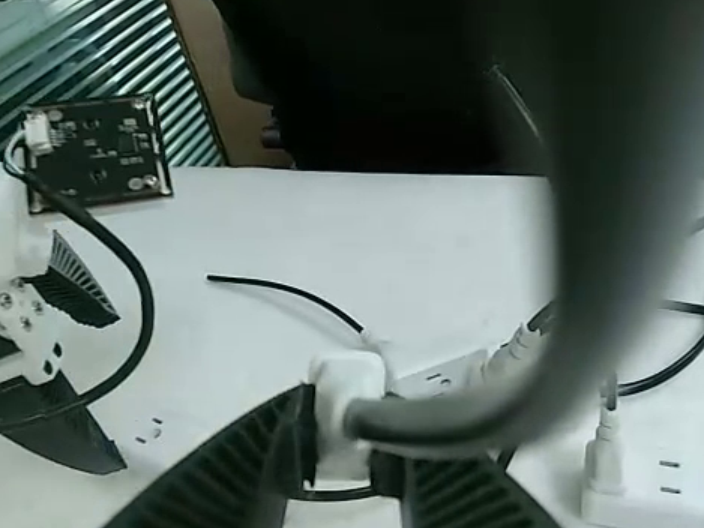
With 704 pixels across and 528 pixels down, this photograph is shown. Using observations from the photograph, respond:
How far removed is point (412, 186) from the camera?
463mm

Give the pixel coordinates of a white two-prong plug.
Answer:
(342, 380)

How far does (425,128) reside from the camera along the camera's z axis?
0.605 metres

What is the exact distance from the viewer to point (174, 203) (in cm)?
50.0

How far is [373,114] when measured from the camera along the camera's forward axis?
2.022ft

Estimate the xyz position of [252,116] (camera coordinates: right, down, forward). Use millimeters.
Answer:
(-149, -223, 1044)

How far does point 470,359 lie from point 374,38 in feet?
1.055

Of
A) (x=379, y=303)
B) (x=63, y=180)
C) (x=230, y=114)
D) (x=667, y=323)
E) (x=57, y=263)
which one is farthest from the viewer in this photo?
(x=230, y=114)

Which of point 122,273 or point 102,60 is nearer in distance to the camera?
point 122,273

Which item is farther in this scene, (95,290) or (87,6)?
(87,6)

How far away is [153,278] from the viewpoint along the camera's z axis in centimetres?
43.6

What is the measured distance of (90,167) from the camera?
0.199 m

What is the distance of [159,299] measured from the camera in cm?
41.8

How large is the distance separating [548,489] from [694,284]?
0.148m

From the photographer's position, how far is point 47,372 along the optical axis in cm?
24.0

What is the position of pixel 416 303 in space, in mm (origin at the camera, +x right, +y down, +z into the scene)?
(36, 22, 375)

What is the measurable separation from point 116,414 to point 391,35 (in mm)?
347

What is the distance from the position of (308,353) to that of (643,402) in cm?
16.7
